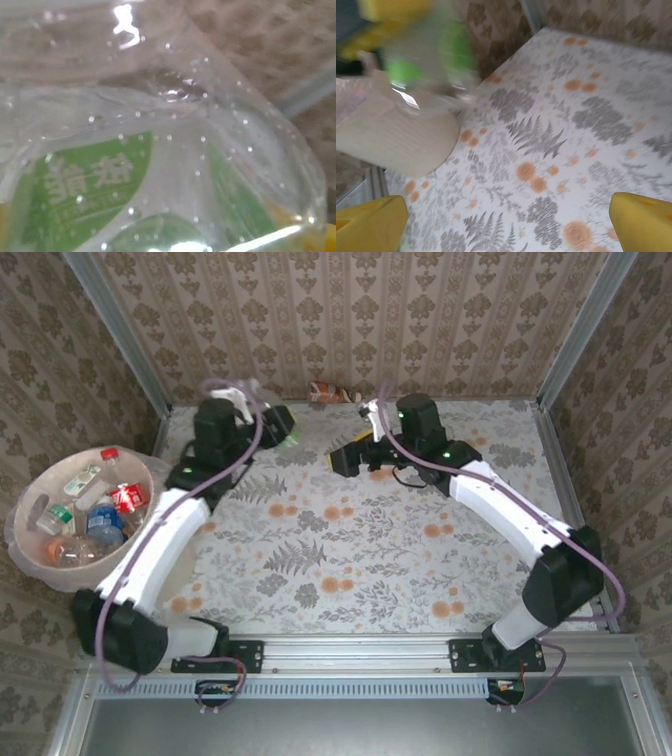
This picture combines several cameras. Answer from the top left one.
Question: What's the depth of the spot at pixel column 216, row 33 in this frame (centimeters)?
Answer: 61.4 cm

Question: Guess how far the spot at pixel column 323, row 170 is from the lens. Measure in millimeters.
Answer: 830 mm

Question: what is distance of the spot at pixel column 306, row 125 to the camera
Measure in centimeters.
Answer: 87.7 cm

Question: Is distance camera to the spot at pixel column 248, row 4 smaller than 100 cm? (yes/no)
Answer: yes

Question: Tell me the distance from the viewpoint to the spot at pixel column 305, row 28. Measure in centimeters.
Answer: 66.5 cm

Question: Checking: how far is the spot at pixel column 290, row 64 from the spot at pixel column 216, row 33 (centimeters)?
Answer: 25.1 cm

